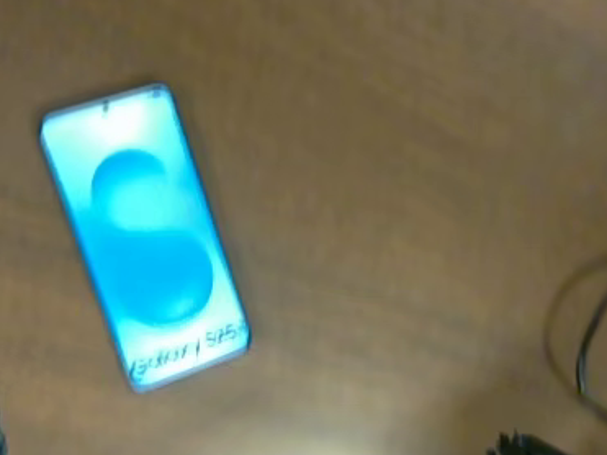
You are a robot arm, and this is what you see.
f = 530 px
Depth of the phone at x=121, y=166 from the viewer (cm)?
29.5

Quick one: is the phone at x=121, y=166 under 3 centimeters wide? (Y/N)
N

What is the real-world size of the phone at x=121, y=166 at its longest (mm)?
162

